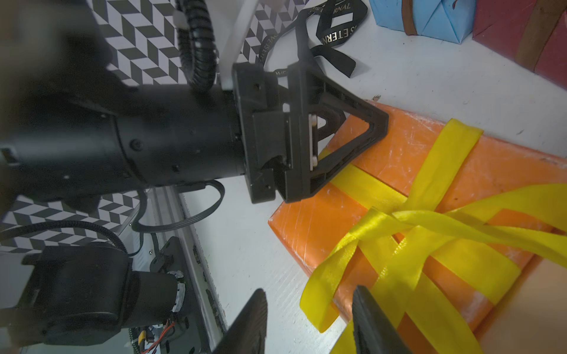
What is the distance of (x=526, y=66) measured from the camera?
0.177 m

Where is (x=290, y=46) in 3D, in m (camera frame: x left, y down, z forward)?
(0.009, -0.259, 0.401)

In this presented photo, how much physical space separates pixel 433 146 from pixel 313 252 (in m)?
0.101

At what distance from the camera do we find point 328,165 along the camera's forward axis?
12.5 cm

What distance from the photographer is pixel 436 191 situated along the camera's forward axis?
4.57 inches

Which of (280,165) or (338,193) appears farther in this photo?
(338,193)

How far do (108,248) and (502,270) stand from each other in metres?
0.345

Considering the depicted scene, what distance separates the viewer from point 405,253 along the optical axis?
4.31 inches

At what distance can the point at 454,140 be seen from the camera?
0.120 m

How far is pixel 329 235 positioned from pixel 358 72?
24.0 centimetres

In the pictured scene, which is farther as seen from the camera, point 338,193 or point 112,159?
point 338,193

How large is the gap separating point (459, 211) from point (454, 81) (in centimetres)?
17.2

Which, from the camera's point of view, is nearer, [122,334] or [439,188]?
[439,188]

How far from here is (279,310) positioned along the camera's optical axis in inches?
8.37

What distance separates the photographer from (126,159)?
9.7cm

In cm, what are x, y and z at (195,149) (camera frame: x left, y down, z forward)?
(5.2, -1.6, 10.5)

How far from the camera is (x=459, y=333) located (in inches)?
3.62
